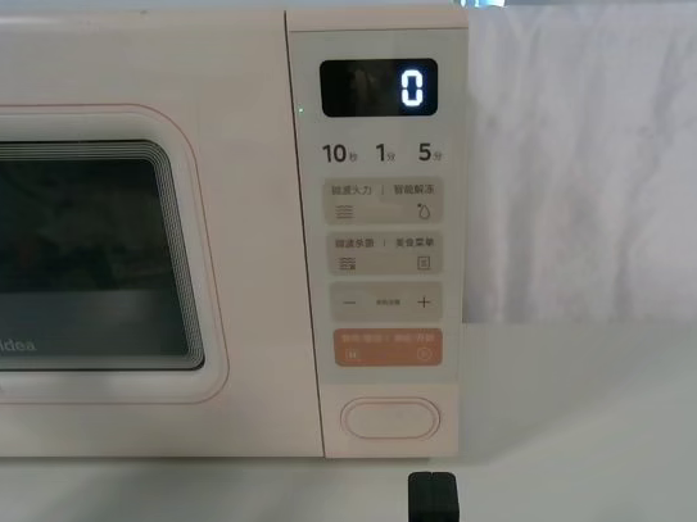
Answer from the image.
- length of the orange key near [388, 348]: 58mm.
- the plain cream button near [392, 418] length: 57mm.
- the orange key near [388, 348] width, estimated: 21mm.
